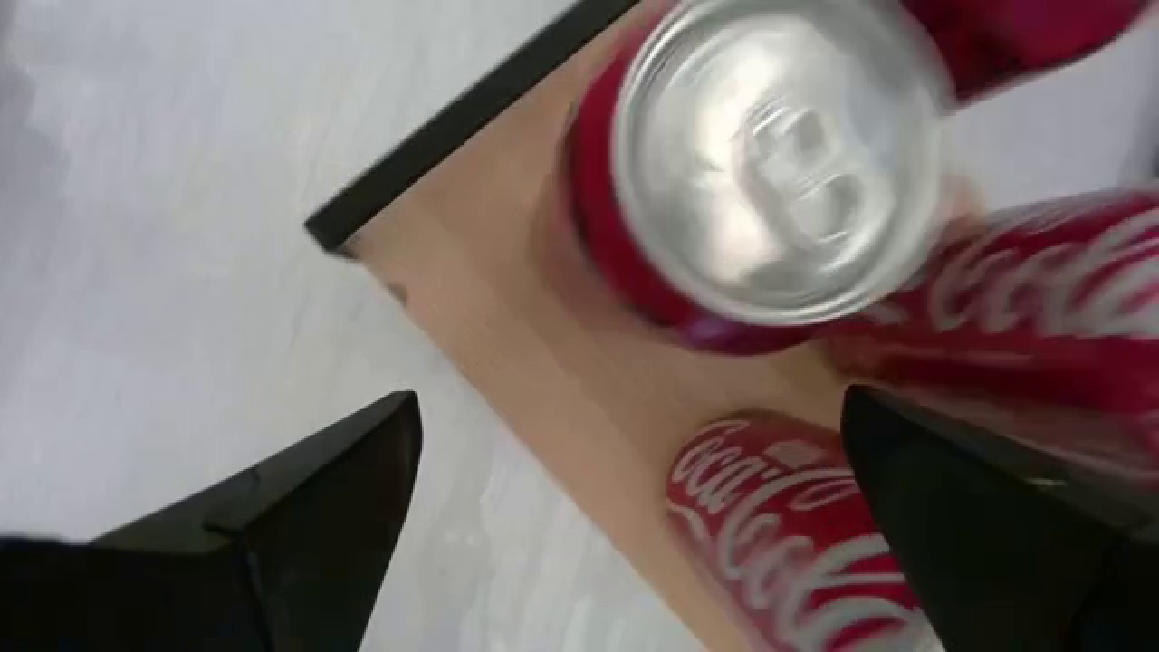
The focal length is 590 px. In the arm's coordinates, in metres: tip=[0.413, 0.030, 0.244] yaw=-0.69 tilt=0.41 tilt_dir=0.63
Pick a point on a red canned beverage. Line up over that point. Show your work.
Red canned beverage: at (754, 136)
Spot straight below the gripper: (578, 388)
Error right in the picture ≈ 0.013 m
Error up in the picture ≈ 0.047 m
Picture right, in the arm's axes = (cos(yaw), sin(yaw)) = (cos(-0.69), sin(-0.69)) = (0.771, -0.637)
Picture up, in the arm's axes = (-sin(yaw), cos(yaw)) = (0.637, 0.771)
Move = error right · picture right + error up · picture up = 0.013 · (0.771, -0.637) + 0.047 · (0.637, 0.771) = (0.040, 0.028) m
Goal = tip + move = (0.413, 0.030) + (0.040, 0.028) = (0.453, 0.058) m
Length of the move = √(0.040² + 0.028²) = 0.049 m
Lined up before the move (within 0.02 m)? 0.049 ≥ 0.02, so no
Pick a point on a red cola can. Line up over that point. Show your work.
Red cola can: at (1011, 335)
Spot straight below the gripper: (578, 388)
Error right in the picture ≈ 0.093 m
Error up in the picture ≈ 0.018 m
Picture right, in the arm's axes = (cos(yaw), sin(yaw)) = (cos(-0.69), sin(-0.69)) = (0.771, -0.637)
Picture up, in the arm's axes = (-sin(yaw), cos(yaw)) = (0.637, 0.771)
Move = error right · picture right + error up · picture up = 0.093 · (0.771, -0.637) + 0.018 · (0.637, 0.771) = (0.083, -0.045) m
Goal = tip + move = (0.413, 0.030) + (0.083, -0.045) = (0.496, -0.015) m
Length of the move = √(0.083² + (-0.045)²) = 0.094 m
Lined up before the move (within 0.02 m)? 0.094 ≥ 0.02, so no
